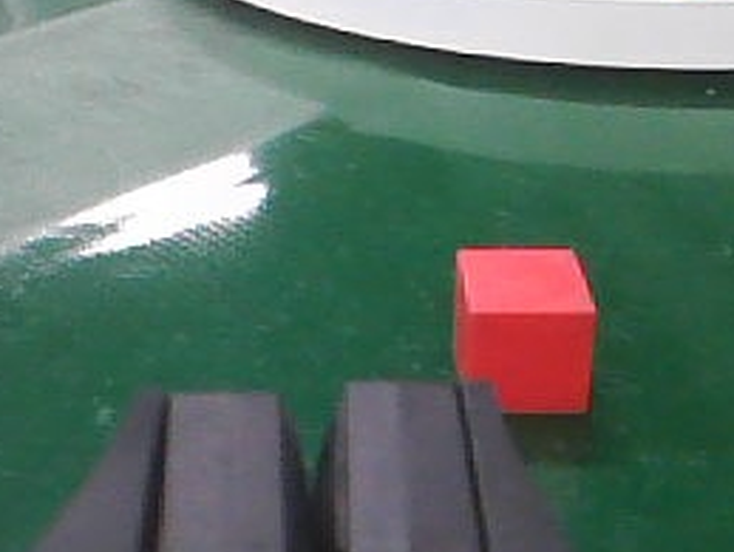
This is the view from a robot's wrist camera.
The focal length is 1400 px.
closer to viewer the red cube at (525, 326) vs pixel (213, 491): pixel (213, 491)
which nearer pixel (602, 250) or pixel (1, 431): pixel (1, 431)
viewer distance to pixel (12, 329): 0.44 m
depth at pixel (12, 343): 0.44 m
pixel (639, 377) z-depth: 0.43 m
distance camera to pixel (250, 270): 0.48 m
